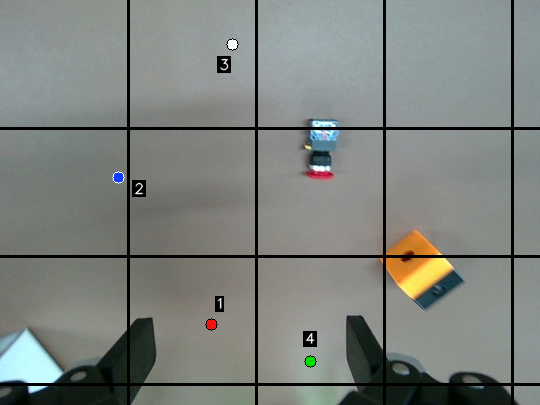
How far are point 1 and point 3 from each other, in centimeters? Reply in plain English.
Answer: Between point 1 and point 3, the distance is 42.7 cm.
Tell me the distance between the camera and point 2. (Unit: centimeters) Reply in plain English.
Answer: Relative to the camera, point 2 sits at a depth of 44.9 cm.
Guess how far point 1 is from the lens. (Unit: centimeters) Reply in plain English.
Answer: The image puts point 1 at a depth of 54.5 cm.
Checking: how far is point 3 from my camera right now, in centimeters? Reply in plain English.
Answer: Measured from the camera, point 3 is 39.5 cm away.
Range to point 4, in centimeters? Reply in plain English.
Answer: The estimated depth of point 4 from the camera is 58.3 cm.
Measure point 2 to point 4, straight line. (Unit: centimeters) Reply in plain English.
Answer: In the real scene, point 2 and point 4 are separated by 44.7 cm, point to point.
